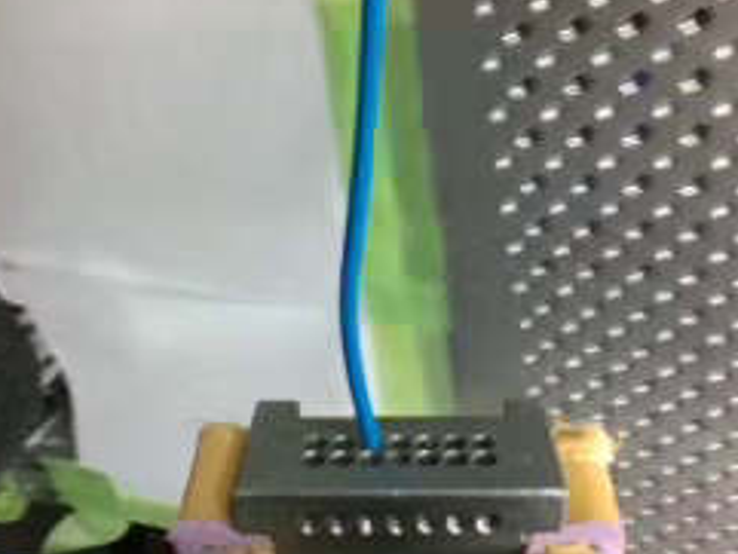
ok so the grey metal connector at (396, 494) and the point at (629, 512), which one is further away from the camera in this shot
the point at (629, 512)
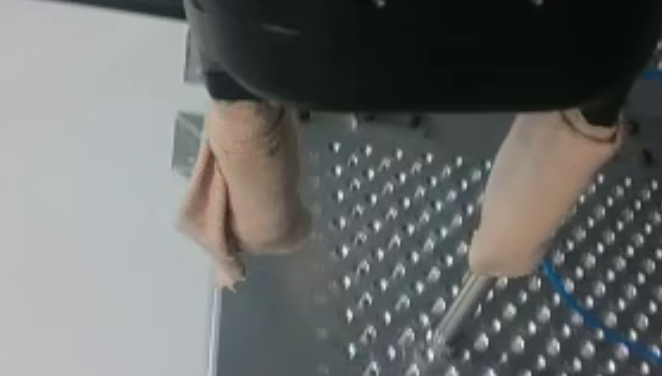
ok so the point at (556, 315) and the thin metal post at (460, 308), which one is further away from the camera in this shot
the point at (556, 315)
